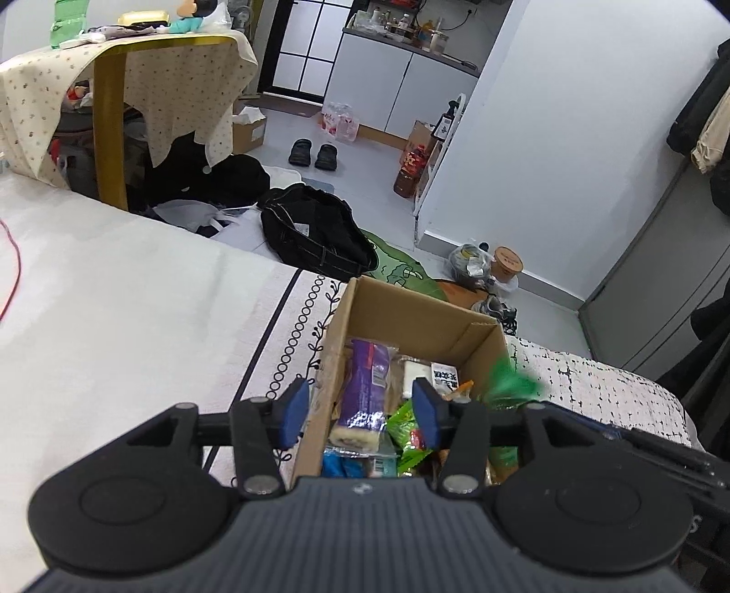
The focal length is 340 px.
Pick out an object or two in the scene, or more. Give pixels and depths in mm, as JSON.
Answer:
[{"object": "bedcover", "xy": [137, 292], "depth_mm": 330}, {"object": "purple-wrapped snack", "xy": [365, 388], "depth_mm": 287}, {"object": "brown cardboard box", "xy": [410, 315], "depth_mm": 328}]

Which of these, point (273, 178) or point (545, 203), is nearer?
point (545, 203)

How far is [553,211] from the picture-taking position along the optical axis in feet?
4.001

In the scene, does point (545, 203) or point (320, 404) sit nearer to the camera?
point (320, 404)

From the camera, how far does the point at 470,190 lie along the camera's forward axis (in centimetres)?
126.4

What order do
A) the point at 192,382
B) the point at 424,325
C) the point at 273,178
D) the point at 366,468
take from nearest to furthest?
1. the point at 366,468
2. the point at 192,382
3. the point at 424,325
4. the point at 273,178

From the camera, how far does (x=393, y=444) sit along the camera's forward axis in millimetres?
265

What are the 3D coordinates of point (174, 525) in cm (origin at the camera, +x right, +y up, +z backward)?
(-3.2, -3.8, -4.3)

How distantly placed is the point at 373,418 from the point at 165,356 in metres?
0.212

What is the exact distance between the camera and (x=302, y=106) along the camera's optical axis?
2442mm

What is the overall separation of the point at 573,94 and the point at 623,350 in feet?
3.414

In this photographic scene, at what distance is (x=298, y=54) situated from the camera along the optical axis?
2270mm

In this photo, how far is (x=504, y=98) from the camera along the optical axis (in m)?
0.979

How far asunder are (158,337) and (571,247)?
1.542m

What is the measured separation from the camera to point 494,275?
129.4 cm

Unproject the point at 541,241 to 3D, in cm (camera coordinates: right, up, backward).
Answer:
(78.5, 27.4, -132.2)

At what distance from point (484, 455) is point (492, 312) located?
1099 millimetres

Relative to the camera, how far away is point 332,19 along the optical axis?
6.626ft
